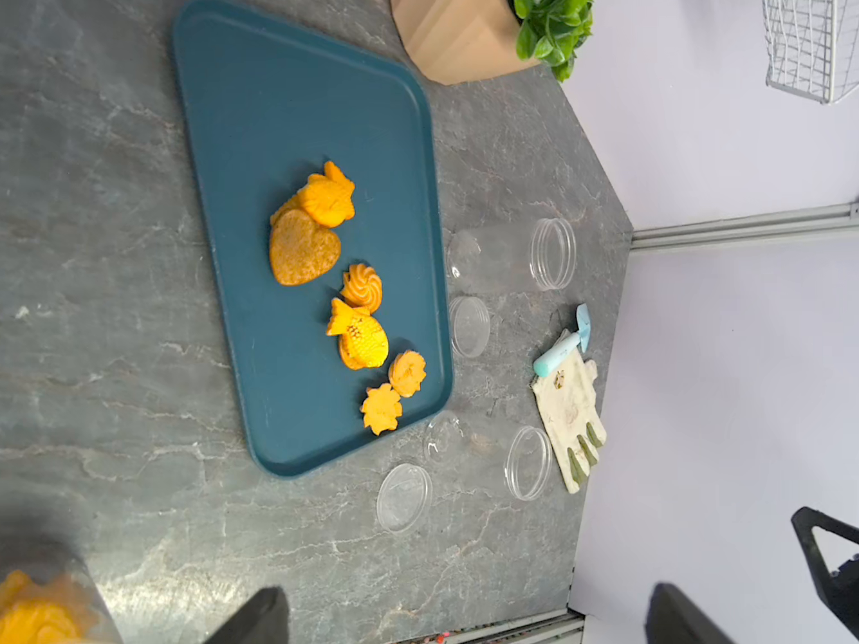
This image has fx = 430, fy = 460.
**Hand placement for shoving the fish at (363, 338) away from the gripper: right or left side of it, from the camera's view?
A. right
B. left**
A

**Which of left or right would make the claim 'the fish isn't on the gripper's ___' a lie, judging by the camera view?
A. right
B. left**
B

